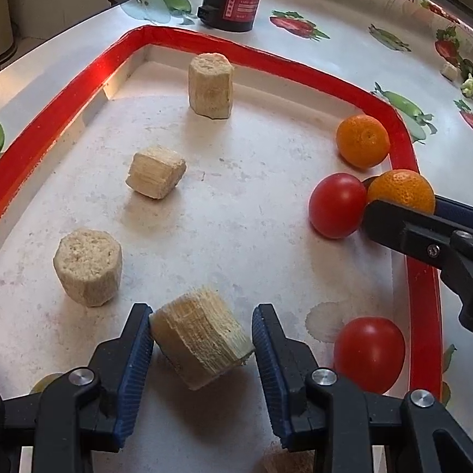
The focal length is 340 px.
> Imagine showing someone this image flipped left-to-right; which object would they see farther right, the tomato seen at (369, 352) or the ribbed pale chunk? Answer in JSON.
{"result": "the ribbed pale chunk"}
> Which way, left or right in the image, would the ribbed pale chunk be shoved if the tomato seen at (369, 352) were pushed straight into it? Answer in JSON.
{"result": "left"}
